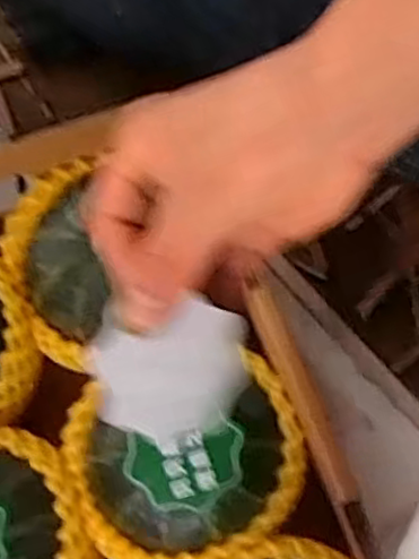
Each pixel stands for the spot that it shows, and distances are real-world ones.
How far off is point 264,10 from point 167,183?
8.20 inches

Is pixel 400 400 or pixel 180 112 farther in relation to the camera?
pixel 400 400

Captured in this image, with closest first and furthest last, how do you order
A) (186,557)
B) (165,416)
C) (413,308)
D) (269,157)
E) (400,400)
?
(269,157)
(165,416)
(186,557)
(400,400)
(413,308)

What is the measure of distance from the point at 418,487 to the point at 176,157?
0.244 m

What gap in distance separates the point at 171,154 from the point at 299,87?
53 millimetres

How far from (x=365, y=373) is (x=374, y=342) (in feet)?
0.322

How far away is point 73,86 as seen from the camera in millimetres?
626

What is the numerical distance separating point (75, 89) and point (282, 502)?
1.285 ft

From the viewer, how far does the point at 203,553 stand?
36.5 cm

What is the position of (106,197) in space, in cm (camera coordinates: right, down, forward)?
(-3.8, -3.0, 29.9)

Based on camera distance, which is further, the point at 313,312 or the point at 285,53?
the point at 313,312

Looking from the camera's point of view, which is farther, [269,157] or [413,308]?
[413,308]

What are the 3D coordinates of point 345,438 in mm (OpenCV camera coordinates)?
(80, 94, 429)

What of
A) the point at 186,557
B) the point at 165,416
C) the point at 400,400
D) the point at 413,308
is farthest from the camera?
the point at 413,308

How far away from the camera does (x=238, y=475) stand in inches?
14.19

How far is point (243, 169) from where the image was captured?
0.863 ft

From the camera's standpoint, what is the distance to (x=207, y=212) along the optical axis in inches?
10.49

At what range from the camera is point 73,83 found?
0.625 metres

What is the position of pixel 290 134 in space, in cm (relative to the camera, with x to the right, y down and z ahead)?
(2.8, -4.9, 26.1)

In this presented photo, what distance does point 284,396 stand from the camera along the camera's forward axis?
38.7cm

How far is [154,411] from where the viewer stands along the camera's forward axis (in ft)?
0.954

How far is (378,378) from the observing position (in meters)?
0.439

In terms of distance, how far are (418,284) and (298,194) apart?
294 mm
